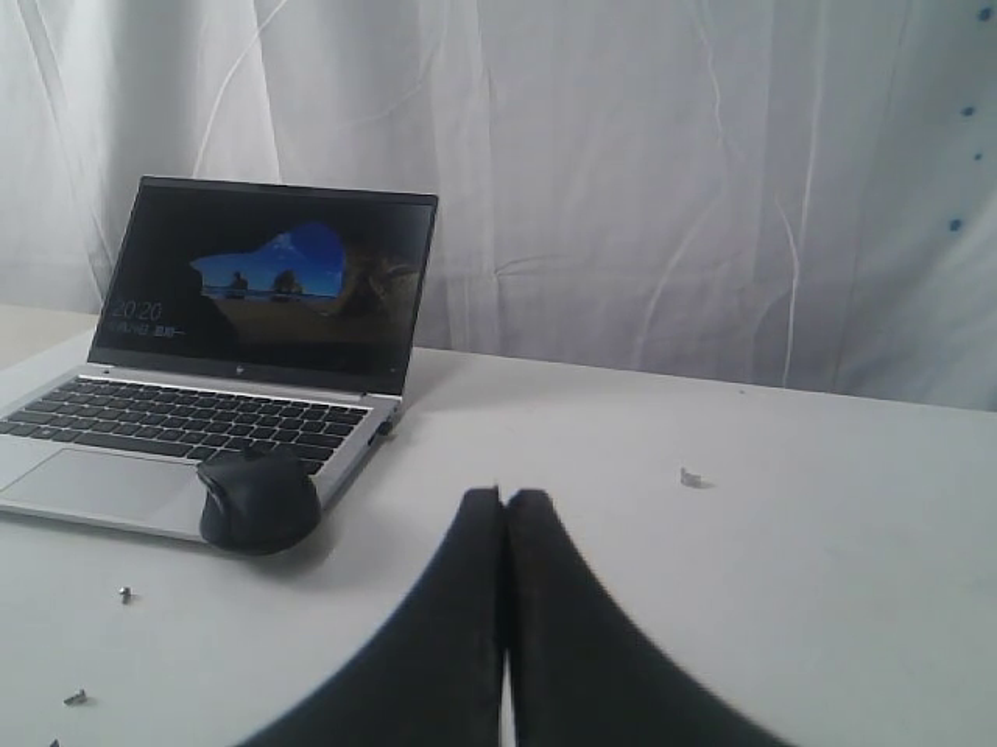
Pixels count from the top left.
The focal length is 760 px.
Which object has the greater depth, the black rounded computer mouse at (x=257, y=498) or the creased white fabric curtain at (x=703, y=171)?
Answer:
creased white fabric curtain
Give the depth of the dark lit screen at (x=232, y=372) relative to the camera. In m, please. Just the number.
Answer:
0.679
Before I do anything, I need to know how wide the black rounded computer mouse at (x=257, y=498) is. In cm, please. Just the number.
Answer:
6.8
